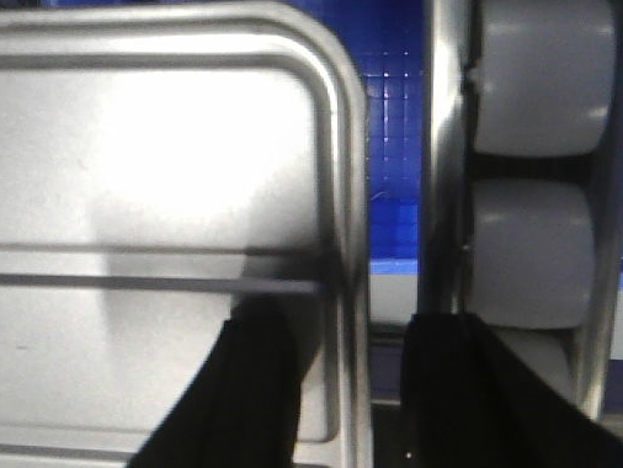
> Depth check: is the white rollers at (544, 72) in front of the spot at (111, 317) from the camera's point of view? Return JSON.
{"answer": true}
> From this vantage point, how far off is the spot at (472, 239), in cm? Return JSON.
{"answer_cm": 12.3}
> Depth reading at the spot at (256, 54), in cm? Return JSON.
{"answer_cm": 10.1}
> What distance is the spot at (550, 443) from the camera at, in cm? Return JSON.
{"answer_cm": 7.0}
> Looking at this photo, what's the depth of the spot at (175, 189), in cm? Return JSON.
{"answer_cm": 11.6}
